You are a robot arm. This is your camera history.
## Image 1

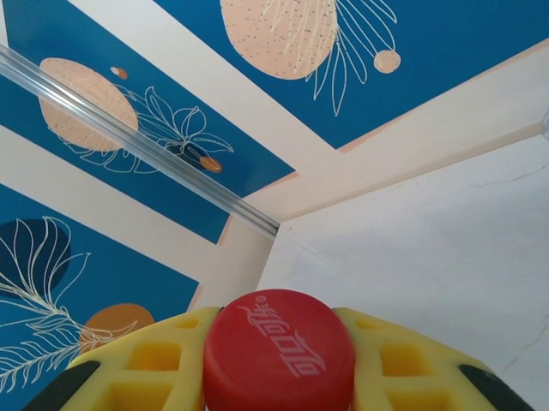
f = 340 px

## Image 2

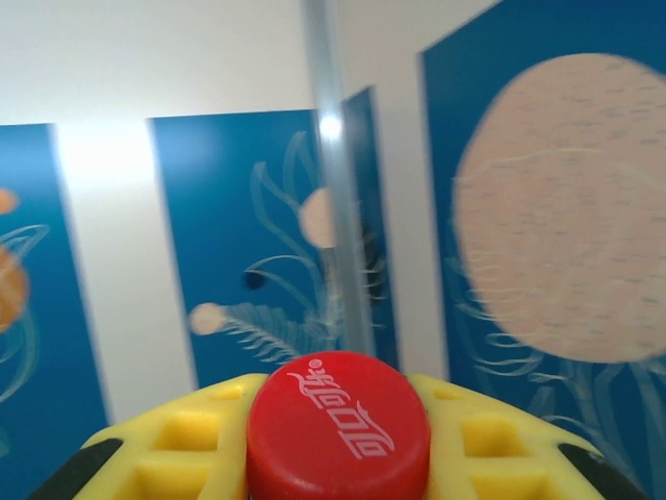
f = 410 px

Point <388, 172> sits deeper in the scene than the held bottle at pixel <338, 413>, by 48.5 centimetres.
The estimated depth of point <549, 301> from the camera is 33.9 centimetres.
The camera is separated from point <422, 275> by 51.2 centimetres.
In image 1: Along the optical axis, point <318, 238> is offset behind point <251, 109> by 14.1 centimetres.
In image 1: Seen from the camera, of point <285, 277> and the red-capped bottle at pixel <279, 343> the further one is point <285, 277>.
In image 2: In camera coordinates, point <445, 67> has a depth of 41.7 centimetres.
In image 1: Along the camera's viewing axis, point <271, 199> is 88.4 centimetres out.
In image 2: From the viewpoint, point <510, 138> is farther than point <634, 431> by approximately 6.3 centimetres.
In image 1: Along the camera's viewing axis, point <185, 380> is 6.4 centimetres out.
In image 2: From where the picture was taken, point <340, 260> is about 69.6 centimetres away.
